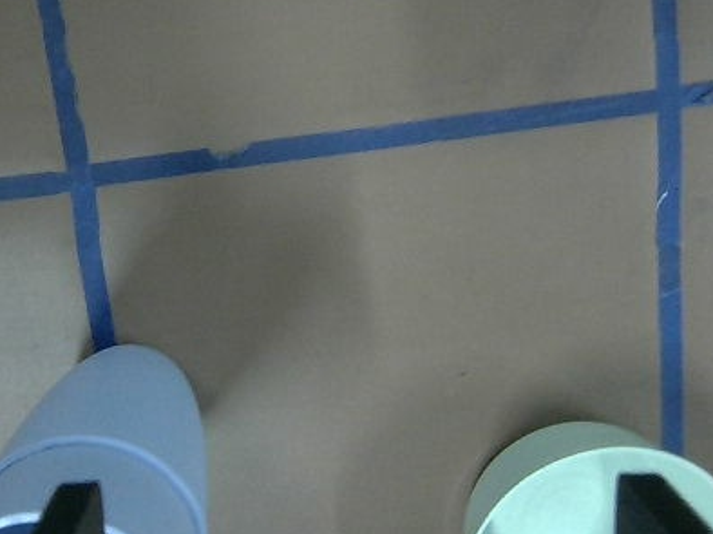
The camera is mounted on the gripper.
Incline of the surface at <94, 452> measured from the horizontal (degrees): 89
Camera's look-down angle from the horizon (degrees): 71
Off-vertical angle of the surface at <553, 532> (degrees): 89
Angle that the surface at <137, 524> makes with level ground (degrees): 82
